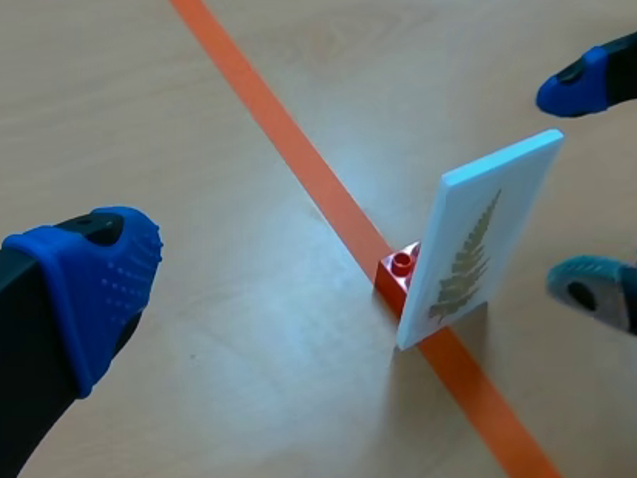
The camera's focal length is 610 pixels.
Give a pixel on the small red studded block, and its distance along the optical axis in centimeters. Not visible? Then just say 'not visible'.
Answer:
(x=397, y=275), 28.5 cm
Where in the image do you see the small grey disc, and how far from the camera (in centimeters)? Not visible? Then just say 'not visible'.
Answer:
not visible
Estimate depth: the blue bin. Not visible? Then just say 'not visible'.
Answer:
not visible
